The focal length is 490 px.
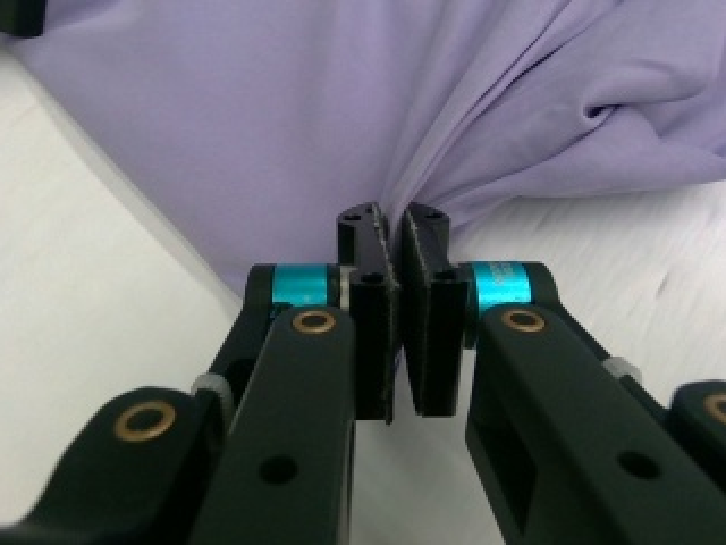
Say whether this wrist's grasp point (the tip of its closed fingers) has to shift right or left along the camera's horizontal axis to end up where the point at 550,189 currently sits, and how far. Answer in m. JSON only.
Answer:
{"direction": "right", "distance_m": 0.035}

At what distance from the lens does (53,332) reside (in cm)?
12.1

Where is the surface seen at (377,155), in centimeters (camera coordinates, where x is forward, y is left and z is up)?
(11.8, -0.3, 2.8)

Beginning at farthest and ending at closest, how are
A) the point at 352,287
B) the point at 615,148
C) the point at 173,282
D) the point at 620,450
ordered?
the point at 173,282, the point at 615,148, the point at 352,287, the point at 620,450

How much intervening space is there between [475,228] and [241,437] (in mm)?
73

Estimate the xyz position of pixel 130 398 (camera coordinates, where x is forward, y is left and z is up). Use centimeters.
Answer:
(6.1, 2.9, -1.6)

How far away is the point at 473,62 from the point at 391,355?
7.4cm

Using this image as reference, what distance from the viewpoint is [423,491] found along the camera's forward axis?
0.316 feet

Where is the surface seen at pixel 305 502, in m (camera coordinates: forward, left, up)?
(0.044, 0.005, -0.021)

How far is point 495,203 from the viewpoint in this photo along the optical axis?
107 mm

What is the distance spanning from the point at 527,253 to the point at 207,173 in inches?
3.22

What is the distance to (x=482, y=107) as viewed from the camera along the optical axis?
0.11m

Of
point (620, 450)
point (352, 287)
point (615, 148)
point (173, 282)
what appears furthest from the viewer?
point (173, 282)

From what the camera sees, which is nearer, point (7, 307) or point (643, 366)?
point (643, 366)

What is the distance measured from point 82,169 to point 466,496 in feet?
0.44

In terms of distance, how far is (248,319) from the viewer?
0.268 ft

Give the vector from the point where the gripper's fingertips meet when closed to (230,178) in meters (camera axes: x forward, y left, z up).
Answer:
(0.011, 0.039, 0.030)

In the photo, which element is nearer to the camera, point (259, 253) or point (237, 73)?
point (259, 253)

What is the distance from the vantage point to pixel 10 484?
106mm

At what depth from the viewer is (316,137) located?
12.3 cm

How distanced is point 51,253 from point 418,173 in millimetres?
102

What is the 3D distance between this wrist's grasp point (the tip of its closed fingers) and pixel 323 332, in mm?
46

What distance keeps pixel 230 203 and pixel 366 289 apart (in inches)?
2.20

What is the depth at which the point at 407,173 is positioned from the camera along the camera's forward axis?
0.11 m

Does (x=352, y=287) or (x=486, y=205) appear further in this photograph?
(x=486, y=205)

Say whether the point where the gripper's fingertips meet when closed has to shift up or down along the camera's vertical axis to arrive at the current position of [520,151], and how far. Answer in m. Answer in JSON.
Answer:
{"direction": "up", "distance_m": 0.032}

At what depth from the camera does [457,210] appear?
0.11 m
